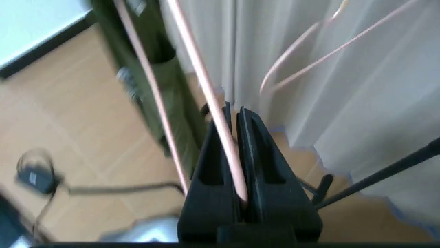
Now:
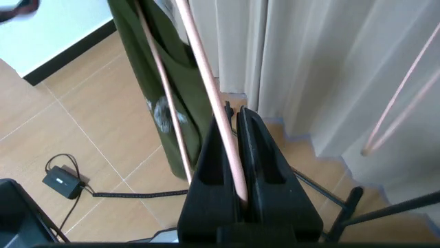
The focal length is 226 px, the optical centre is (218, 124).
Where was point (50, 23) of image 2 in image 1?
[20, 15]
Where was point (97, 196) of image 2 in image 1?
[74, 191]
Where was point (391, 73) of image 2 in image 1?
[350, 65]
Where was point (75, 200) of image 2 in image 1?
[50, 195]
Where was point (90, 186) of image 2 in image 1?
[66, 181]
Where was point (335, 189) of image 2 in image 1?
[307, 177]
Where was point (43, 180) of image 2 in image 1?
[14, 177]
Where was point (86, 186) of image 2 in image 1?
[62, 181]
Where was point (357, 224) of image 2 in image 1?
[327, 209]
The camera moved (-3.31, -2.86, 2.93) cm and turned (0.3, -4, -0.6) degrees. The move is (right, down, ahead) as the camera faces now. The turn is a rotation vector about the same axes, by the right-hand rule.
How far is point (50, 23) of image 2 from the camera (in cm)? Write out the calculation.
Match in image 1: (20, 15)
Lens distortion: small
With the camera's turn undone = (20, 15) rotated by (-0.3, 4, 0.6) degrees = (48, 21)
Shift in x = 48 − 50 = -2 px, too small to triangulate
Estimated depth ≈ 152.2 cm
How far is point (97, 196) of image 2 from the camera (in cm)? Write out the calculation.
Match in image 1: (74, 191)
Lens distortion: small
With the camera's turn undone = (74, 191) rotated by (-0.3, 4, 0.6) degrees = (94, 188)
Shift in y = 188 − 196 = -8 px, too small to triangulate
Estimated depth ≈ 118.1 cm
